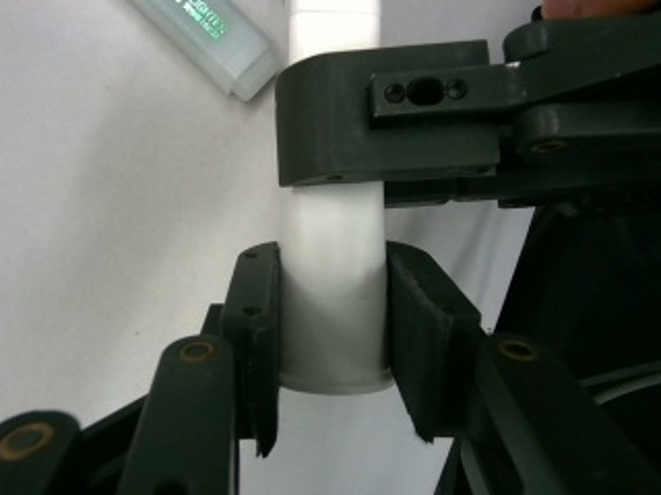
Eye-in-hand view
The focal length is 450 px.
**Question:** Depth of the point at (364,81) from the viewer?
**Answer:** about 7.0 cm

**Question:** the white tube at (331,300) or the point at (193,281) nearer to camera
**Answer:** the white tube at (331,300)

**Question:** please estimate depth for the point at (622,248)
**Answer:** about 22.3 cm

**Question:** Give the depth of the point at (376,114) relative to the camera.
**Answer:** about 6.7 cm

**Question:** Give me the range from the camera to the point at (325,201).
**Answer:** about 8.5 cm

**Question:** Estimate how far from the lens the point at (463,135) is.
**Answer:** about 6.9 cm

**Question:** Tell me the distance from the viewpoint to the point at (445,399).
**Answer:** about 7.3 cm

